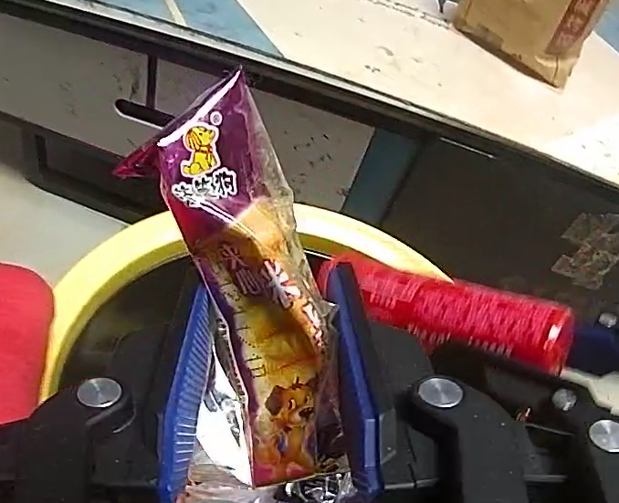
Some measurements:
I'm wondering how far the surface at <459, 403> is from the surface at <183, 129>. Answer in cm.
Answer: ~7 centimetres.
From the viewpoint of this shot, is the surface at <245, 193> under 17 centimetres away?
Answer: Yep.
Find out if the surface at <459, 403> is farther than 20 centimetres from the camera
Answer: Nope.
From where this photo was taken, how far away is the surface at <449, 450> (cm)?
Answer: ~7 centimetres.
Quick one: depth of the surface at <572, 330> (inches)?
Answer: ~7 inches.
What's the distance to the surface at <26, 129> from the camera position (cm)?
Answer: ~81 centimetres.
